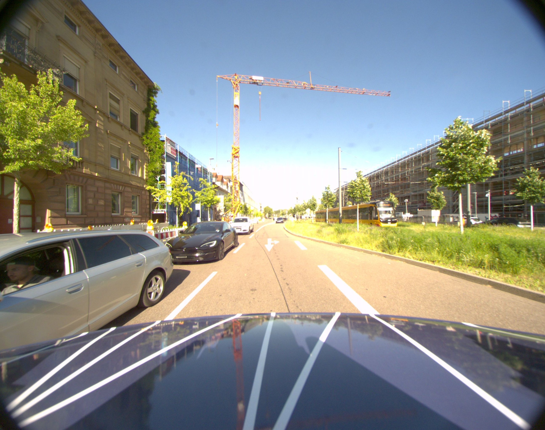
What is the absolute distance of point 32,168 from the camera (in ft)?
20.4

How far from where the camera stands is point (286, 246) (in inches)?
412

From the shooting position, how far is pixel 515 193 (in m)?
17.7

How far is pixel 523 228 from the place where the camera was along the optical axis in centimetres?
1862

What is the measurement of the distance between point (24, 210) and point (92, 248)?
12748mm

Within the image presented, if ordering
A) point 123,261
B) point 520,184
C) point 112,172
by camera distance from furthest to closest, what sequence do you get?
point 520,184
point 112,172
point 123,261

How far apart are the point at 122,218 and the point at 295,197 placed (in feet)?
169

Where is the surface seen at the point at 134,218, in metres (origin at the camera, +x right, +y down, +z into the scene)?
(-12.28, 0.13, 16.86)

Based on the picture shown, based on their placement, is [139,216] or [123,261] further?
[139,216]

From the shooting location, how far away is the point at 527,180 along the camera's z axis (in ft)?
55.7

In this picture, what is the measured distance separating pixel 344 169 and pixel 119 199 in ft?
73.8

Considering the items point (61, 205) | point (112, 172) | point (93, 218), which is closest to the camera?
point (61, 205)

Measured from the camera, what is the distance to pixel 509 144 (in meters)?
33.6

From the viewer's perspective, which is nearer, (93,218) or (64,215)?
(64,215)

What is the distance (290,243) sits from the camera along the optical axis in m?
11.5

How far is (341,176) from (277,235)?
11598 mm

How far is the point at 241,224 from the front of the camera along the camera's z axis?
675 inches

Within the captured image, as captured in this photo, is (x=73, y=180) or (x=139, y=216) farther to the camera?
(x=139, y=216)

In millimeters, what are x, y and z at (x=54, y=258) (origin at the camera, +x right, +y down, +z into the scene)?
(-2535, 475, 2211)

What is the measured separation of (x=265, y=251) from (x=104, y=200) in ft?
42.9

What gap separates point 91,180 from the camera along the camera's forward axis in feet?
42.2

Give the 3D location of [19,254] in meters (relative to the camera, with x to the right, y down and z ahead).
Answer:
(-2.80, 0.41, 2.11)

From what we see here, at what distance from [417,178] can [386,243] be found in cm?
6776
